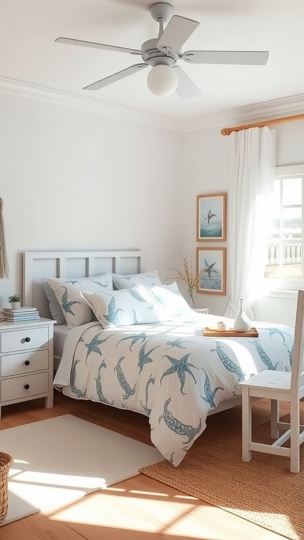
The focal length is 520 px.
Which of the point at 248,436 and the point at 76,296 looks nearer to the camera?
the point at 248,436

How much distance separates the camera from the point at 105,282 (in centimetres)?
461

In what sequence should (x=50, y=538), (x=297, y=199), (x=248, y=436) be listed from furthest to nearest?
(x=297, y=199), (x=248, y=436), (x=50, y=538)

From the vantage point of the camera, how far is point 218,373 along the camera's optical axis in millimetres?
3109

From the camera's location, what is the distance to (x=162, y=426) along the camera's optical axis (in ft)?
9.60

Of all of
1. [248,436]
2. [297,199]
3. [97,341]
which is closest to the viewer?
[248,436]

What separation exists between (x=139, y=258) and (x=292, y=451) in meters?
2.88

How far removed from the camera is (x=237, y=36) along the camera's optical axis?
3.29 metres

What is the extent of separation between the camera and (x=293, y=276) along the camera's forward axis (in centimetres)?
486

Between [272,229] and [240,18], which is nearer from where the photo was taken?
[240,18]

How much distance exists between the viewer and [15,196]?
4.31 meters

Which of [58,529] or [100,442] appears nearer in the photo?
[58,529]

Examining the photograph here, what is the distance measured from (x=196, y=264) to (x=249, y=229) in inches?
35.4

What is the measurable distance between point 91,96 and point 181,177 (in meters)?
1.52

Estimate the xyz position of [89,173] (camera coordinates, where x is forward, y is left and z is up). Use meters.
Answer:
(4.88, 0.59, 0.91)

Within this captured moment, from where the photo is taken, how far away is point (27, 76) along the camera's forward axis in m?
4.12

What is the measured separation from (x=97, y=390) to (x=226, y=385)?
951mm

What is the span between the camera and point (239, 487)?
267 cm

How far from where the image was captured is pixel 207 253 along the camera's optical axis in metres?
5.55

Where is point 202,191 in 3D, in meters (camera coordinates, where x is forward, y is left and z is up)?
(5.59, -0.55, 0.85)

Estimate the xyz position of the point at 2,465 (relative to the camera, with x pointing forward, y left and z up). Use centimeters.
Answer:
(248, 72, -94)

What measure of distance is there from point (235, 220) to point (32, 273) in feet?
6.74

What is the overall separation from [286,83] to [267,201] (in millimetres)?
1069
